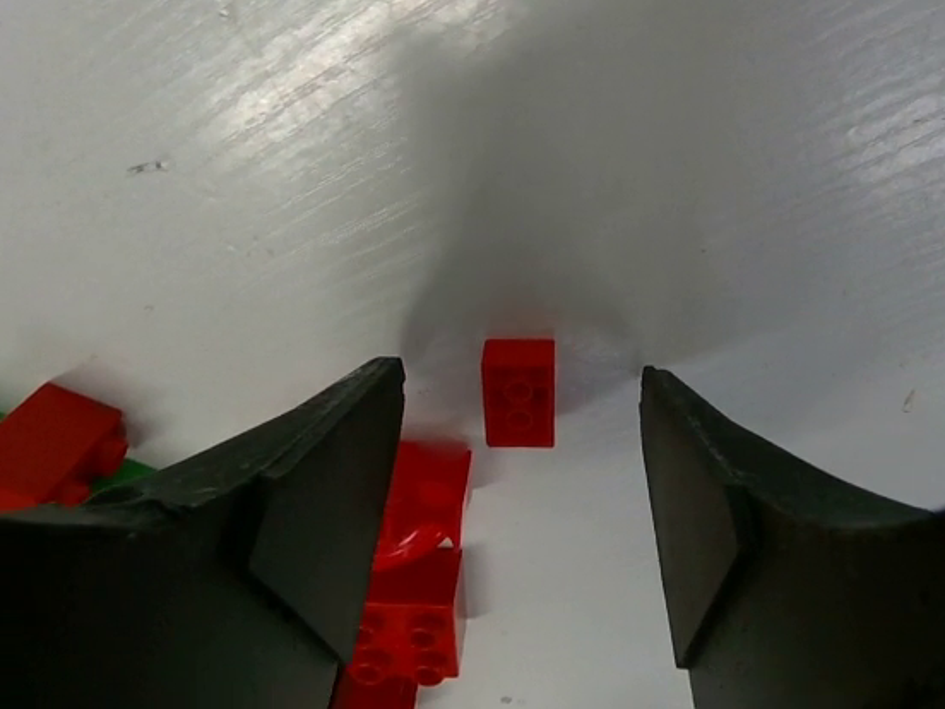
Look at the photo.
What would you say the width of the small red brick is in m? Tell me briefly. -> Close to 0.016 m.
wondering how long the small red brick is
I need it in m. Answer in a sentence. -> It comes to about 0.025 m.
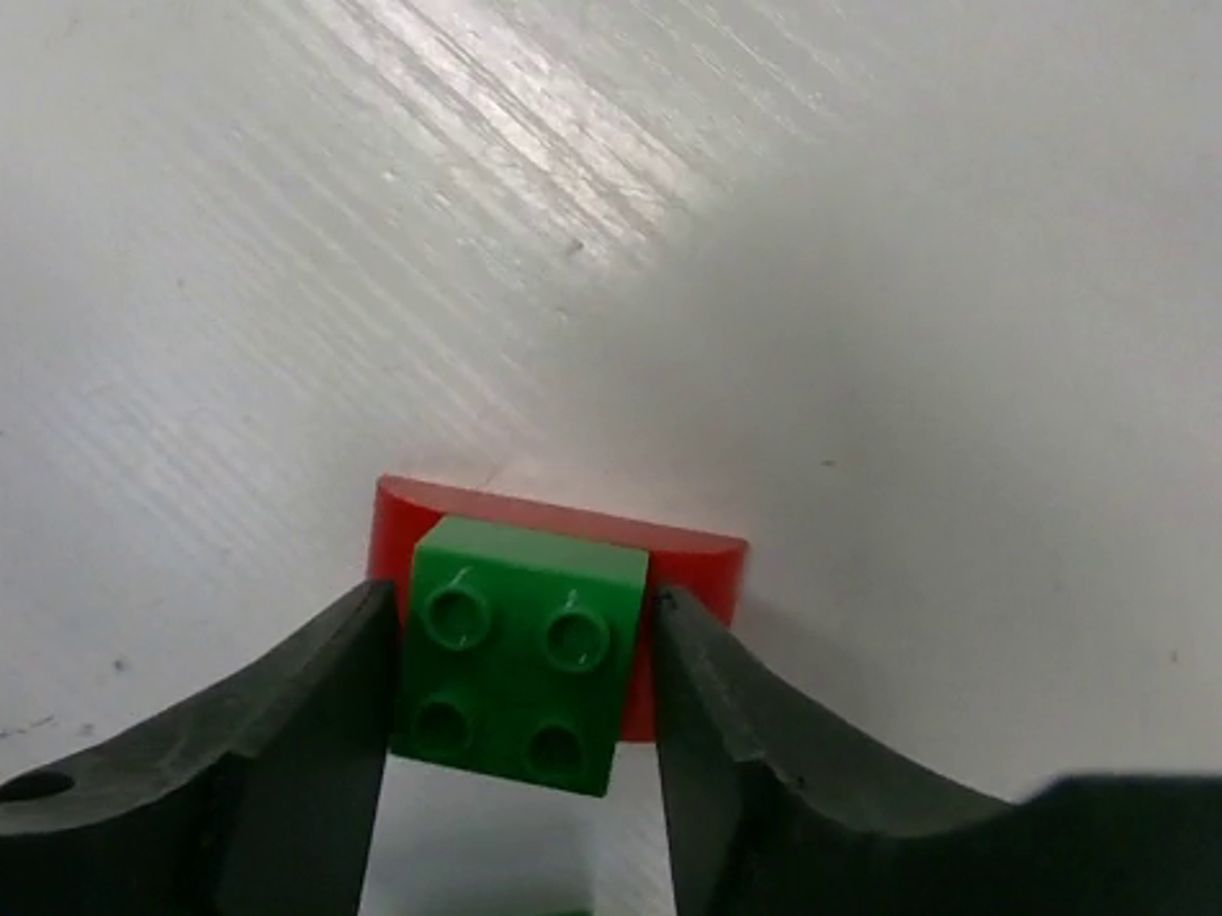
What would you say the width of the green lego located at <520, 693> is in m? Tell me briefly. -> Close to 0.031 m.
